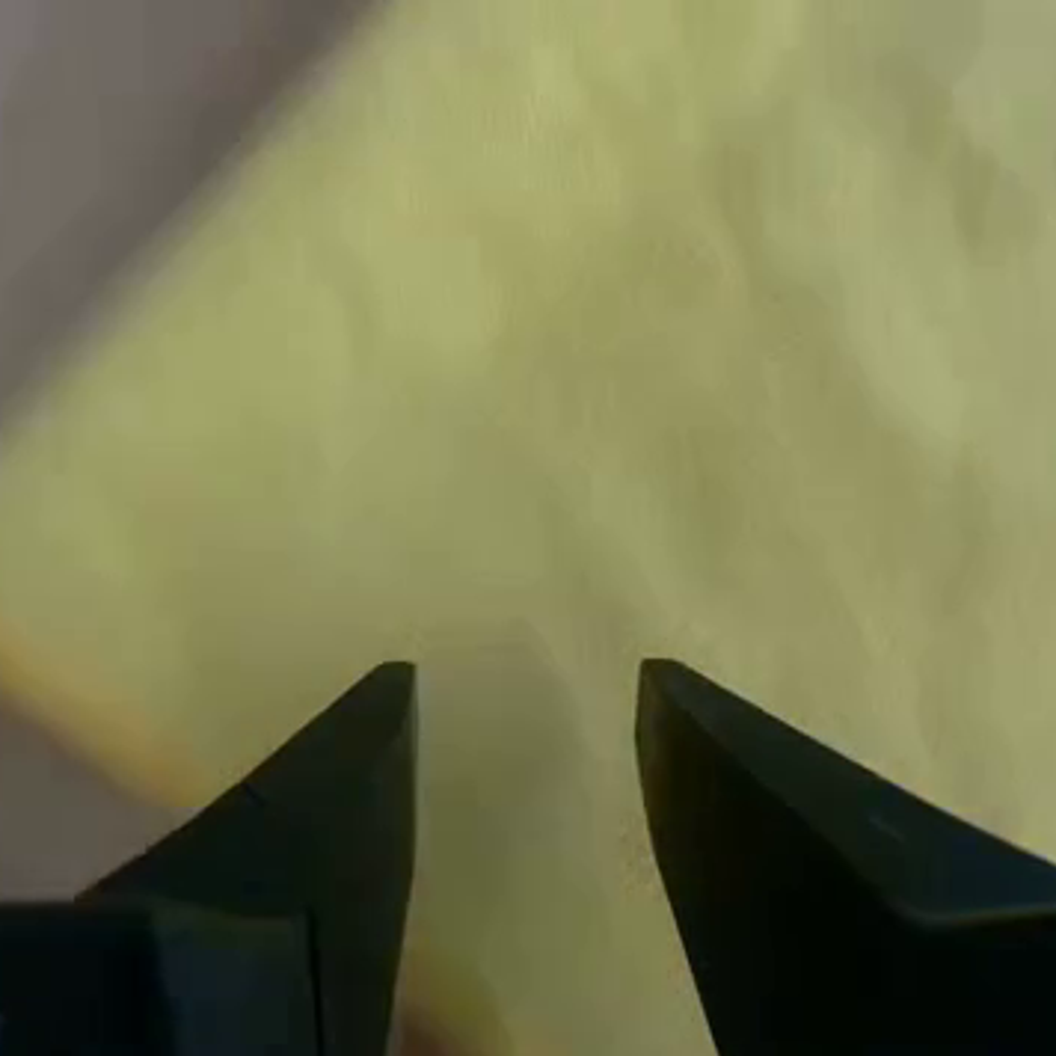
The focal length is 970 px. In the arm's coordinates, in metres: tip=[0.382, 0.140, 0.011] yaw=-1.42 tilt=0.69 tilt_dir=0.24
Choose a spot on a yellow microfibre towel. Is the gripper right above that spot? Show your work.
Yellow microfibre towel: at (769, 339)
Where the gripper would land: (536, 721)
Error right in the picture ≈ 0.034 m
Error up in the picture ≈ 0.053 m
Picture right, in the arm's axes = (cos(yaw), sin(yaw)) = (cos(-1.42), sin(-1.42)) = (0.150, -0.989)
Picture up, in the arm's axes = (-sin(yaw), cos(yaw)) = (0.989, 0.150)
Move = error right × picture right + error up × picture up = 0.034 × (0.150, -0.989) + 0.053 × (0.989, 0.150) = (0.058, -0.026) m
Goal = tip + move = (0.382, 0.140) + (0.058, -0.026) = (0.440, 0.114) m
Distance to move = √(0.058² + (-0.026)²) = 0.064 m
Lined up (within 0.02 m)? 0.064 ≥ 0.02, so no
